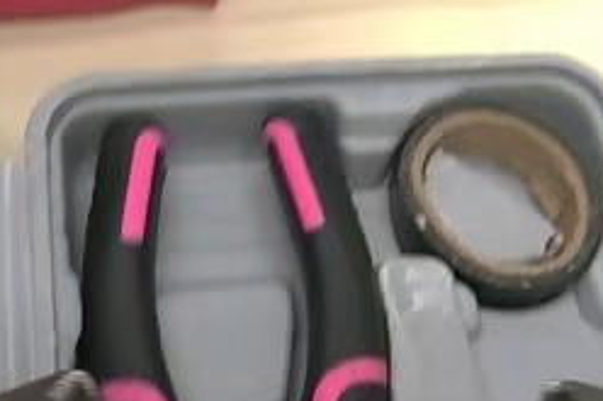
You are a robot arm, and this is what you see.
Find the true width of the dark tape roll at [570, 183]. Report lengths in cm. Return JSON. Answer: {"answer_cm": 4.3}
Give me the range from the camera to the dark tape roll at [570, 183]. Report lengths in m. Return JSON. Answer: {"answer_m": 0.192}
